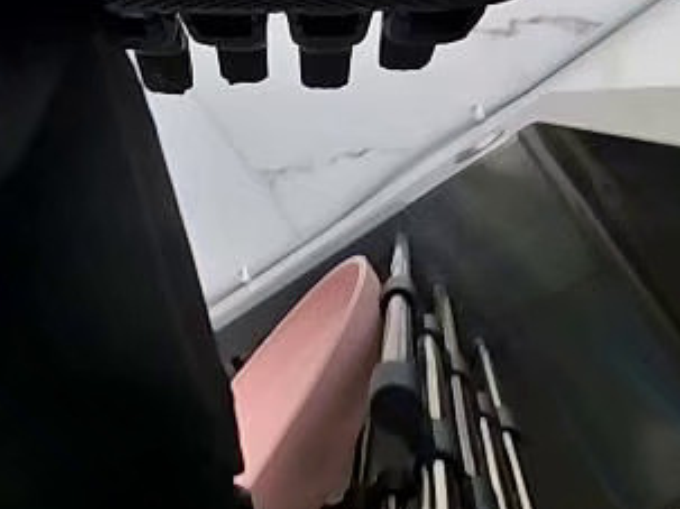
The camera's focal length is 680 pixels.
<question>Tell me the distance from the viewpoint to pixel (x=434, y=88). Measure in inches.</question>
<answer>18.6 in.</answer>
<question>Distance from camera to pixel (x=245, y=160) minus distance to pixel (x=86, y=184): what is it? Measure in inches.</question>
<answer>17.6 in.</answer>
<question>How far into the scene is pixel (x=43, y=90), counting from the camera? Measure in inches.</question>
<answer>1.9 in.</answer>
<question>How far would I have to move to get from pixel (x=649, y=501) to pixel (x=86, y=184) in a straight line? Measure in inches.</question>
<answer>13.8 in.</answer>
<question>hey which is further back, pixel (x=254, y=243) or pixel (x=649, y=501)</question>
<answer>Pixel (x=254, y=243).</answer>
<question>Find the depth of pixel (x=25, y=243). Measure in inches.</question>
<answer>1.9 in.</answer>
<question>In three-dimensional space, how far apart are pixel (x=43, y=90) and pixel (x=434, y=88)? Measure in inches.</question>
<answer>17.5 in.</answer>
